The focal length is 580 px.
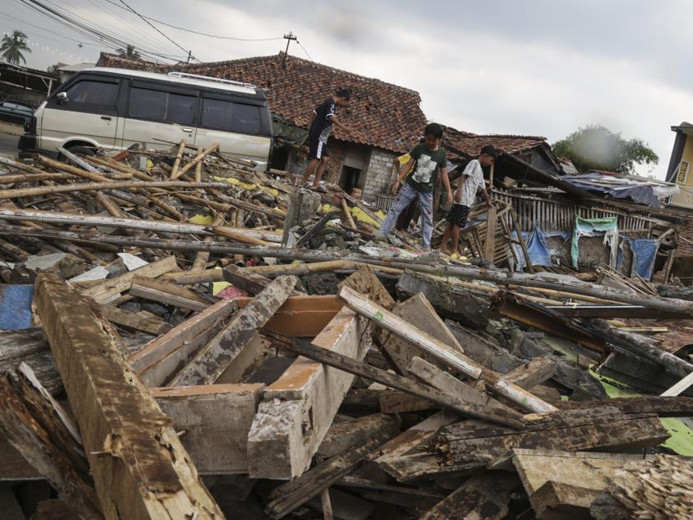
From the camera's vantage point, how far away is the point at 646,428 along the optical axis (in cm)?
266

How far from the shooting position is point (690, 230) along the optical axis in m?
21.8

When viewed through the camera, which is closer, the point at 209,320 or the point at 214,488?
the point at 214,488

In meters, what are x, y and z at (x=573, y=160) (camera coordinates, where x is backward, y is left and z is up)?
(-40.58, -16.17, 7.07)

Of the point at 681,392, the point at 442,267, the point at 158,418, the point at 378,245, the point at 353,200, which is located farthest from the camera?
the point at 353,200

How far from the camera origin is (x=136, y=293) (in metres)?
4.45

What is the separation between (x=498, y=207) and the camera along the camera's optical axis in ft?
49.7

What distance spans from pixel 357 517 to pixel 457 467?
0.52 metres

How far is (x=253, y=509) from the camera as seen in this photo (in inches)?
95.6

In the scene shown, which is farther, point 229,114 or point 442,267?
point 229,114

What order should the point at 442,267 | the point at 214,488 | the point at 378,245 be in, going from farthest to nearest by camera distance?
the point at 378,245 > the point at 442,267 > the point at 214,488

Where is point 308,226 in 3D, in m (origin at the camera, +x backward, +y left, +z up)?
(-6.77, 0.43, 0.40)

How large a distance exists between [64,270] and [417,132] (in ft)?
83.6

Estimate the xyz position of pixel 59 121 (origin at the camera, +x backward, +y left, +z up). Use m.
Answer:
(-10.53, 5.07, 2.46)

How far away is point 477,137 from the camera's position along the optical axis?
28280mm

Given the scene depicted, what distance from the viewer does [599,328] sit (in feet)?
15.7

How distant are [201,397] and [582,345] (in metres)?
3.87

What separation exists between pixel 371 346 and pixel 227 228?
3.46 m

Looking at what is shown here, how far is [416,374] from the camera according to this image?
293 centimetres

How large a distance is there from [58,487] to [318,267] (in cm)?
345

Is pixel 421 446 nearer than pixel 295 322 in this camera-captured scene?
Yes

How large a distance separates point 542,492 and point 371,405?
1166 millimetres

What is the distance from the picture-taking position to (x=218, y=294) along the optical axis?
4859mm
